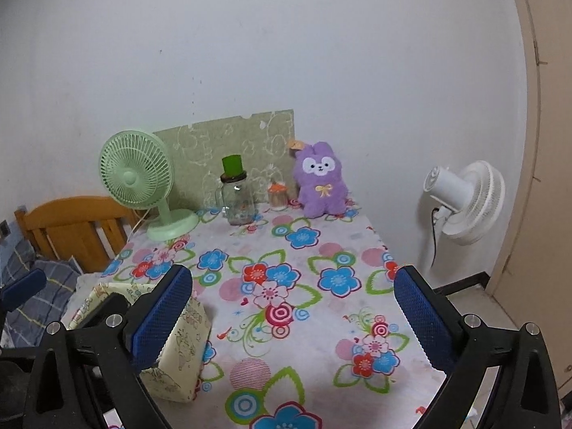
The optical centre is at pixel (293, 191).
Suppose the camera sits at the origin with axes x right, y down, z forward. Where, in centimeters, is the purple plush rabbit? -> (8.0, -4.7, 67.0)
